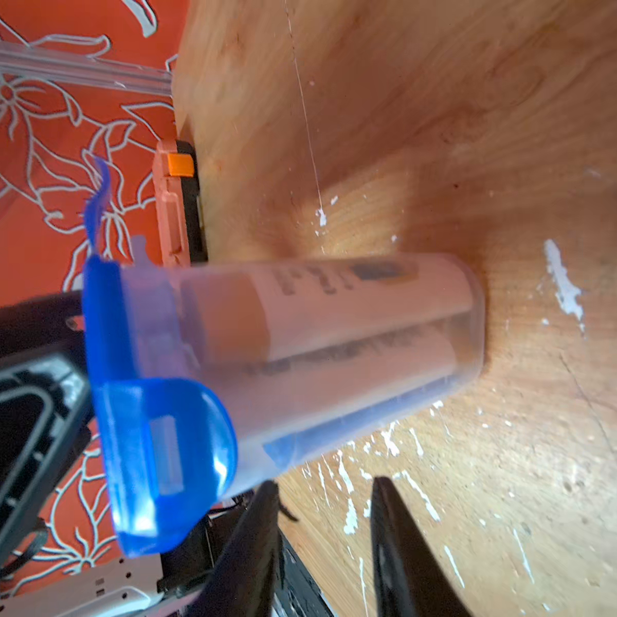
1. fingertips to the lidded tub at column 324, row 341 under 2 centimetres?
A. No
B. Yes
A.
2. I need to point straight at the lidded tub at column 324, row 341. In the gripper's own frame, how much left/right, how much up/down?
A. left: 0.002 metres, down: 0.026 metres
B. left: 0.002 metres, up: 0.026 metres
B.
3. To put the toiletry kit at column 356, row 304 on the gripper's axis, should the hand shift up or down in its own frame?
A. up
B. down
A.
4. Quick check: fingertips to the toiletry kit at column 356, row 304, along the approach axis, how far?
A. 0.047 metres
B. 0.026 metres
A.
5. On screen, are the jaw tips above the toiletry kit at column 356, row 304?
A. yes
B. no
B.
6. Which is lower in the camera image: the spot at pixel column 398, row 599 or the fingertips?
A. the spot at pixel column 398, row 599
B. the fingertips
A.
